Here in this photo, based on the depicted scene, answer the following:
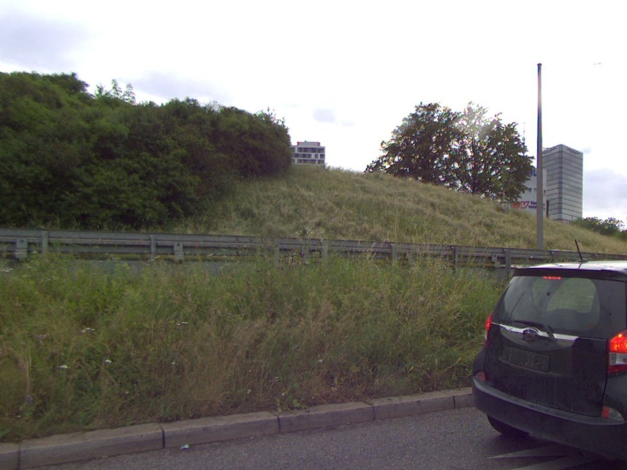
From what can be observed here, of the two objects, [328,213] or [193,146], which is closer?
[193,146]

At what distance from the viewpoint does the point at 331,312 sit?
6.91m

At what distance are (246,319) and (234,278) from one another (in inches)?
31.3

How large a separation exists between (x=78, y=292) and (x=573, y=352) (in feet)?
16.8

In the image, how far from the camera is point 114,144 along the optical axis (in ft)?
75.6

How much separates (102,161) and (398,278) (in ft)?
59.0

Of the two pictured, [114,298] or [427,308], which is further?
[427,308]

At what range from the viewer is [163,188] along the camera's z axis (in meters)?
24.1

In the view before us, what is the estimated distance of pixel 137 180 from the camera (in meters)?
23.5

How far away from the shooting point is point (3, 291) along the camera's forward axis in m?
6.22

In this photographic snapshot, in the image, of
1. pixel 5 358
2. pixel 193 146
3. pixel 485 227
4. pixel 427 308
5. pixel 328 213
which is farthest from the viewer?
pixel 485 227

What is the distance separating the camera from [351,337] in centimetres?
610

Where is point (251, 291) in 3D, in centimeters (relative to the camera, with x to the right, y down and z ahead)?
(-77, 69, 683)

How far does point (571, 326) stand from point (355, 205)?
1077 inches

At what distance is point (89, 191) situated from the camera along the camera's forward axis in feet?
70.8

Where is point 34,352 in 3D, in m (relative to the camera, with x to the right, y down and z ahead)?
(-2.51, 1.03, 5.02)

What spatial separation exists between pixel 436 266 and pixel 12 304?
5921 millimetres

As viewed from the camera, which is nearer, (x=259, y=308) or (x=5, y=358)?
(x=5, y=358)

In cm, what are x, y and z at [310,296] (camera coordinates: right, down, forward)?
(-3, 74, 678)

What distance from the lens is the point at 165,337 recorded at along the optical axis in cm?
564

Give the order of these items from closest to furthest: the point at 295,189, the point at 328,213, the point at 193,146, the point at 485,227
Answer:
the point at 193,146 → the point at 328,213 → the point at 295,189 → the point at 485,227

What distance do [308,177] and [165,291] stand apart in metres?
29.6

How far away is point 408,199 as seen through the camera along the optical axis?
3522 cm
